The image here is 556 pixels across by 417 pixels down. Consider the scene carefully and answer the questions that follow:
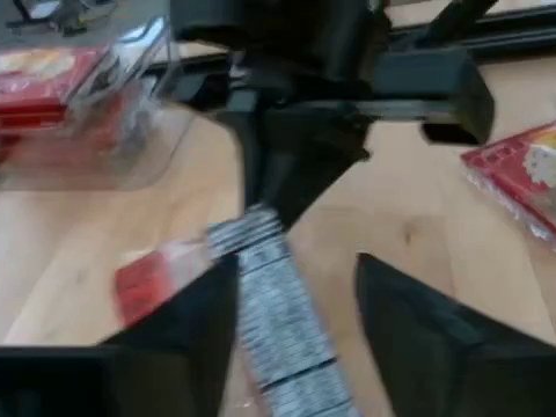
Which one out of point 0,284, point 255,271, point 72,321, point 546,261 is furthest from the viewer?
point 0,284

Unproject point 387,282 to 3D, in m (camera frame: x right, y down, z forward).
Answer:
(0.025, 0.017, 0.086)

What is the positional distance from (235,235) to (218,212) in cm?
14.6

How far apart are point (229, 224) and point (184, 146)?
240 millimetres

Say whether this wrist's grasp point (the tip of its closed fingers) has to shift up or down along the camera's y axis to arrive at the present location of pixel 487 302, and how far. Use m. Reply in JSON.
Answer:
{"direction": "down", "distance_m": 0.037}

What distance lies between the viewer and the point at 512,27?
395 millimetres

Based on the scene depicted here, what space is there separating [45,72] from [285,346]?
345 millimetres

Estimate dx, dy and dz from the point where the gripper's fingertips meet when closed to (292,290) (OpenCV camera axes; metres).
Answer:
(0.000, 0.017, 0.062)

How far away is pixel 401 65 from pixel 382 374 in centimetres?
11.1

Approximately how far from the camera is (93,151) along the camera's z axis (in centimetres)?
36.6

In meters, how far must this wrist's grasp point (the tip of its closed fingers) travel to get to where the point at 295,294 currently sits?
0.064

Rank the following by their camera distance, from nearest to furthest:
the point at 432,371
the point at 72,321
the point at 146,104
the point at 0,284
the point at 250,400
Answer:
the point at 432,371 < the point at 250,400 < the point at 72,321 < the point at 0,284 < the point at 146,104

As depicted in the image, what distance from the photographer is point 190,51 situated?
0.508 m

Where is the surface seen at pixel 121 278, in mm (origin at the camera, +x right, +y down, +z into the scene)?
(-84, 37, 196)

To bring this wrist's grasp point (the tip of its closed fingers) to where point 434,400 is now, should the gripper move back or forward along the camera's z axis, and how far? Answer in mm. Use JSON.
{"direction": "back", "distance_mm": 43}

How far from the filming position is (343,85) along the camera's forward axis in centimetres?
17.5

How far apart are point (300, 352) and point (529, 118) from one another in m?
0.296

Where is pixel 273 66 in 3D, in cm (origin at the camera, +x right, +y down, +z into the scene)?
(-0.2, -7.0, 18.6)

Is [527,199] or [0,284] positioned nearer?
[527,199]

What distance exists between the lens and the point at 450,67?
0.434ft

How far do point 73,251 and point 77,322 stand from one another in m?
0.077

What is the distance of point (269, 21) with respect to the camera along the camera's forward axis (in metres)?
0.162

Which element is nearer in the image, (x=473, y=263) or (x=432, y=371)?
(x=432, y=371)

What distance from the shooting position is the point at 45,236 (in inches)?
13.83

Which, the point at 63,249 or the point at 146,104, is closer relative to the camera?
the point at 63,249

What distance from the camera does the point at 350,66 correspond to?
179mm

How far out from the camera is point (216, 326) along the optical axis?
74 mm
